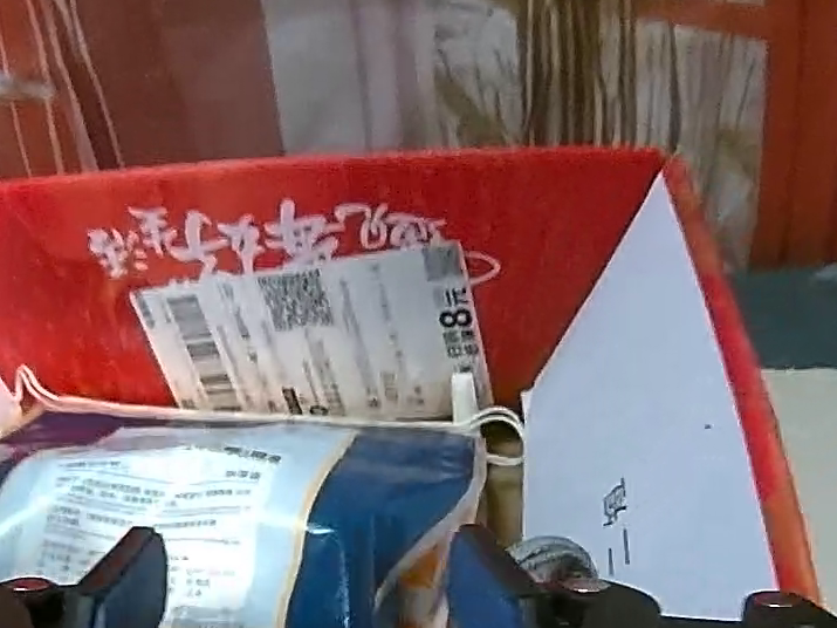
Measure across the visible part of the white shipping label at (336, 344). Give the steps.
True span: about 12.2 cm
Opposite edges: (162, 368), (477, 326)
Apparent span = sqrt((477 - 162)^2 + (368 - 326)^2) = 318 px
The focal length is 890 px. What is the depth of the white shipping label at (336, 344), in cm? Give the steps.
Depth = focal length * true span / apparent span = 890 * 12.2 / 318 = 34.1 cm
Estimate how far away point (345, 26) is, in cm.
47.0
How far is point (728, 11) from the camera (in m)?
0.415
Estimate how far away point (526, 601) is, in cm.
9.4
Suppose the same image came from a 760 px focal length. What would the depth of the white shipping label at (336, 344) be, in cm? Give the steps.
Depth = focal length * true span / apparent span = 760 * 12.2 / 318 = 29.2 cm
